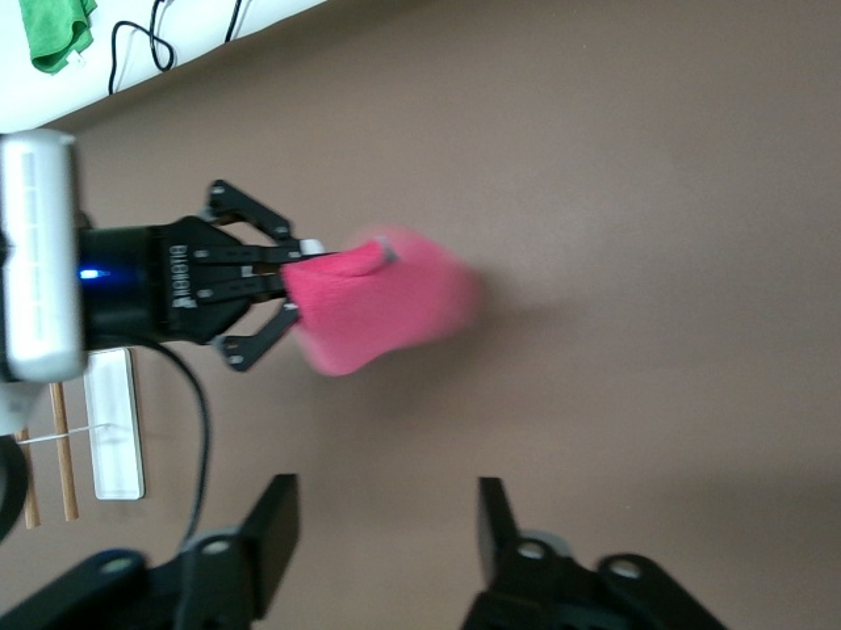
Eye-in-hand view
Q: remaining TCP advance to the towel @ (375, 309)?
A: approximately 21.0cm
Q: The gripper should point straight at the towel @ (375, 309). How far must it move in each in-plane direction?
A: 2.2cm left; 4.2cm up
